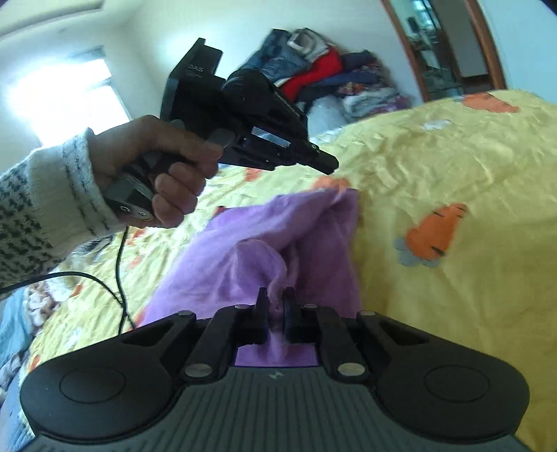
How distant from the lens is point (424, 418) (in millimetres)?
37

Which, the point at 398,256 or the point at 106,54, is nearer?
the point at 398,256

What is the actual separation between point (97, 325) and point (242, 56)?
2610 mm

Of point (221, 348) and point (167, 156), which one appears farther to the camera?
point (167, 156)

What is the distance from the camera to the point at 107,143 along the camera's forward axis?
0.159 m

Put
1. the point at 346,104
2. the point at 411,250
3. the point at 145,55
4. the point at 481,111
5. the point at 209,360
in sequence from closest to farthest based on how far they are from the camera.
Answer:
the point at 209,360, the point at 411,250, the point at 481,111, the point at 346,104, the point at 145,55

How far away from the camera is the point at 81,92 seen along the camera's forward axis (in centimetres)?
183.5

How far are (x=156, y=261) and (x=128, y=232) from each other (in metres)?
0.408

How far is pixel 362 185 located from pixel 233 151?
0.181 meters

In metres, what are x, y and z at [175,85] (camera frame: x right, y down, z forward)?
(-0.083, -0.122, 0.178)

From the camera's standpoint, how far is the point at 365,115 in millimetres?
1755

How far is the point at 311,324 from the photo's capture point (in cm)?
9.0

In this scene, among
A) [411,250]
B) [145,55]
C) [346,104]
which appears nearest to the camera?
[411,250]

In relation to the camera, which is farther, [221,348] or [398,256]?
[398,256]

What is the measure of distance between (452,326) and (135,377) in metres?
0.169

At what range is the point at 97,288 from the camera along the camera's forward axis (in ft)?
1.770

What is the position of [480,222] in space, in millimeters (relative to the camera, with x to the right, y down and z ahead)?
(181, -11, 179)

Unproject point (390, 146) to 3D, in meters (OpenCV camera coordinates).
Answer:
(0.194, -0.150, 0.397)

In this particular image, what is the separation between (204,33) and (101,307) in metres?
2.830

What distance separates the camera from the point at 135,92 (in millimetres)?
2397

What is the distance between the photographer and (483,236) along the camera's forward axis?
166mm

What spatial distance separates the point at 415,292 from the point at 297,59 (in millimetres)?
1890

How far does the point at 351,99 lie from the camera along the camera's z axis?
1.674 meters
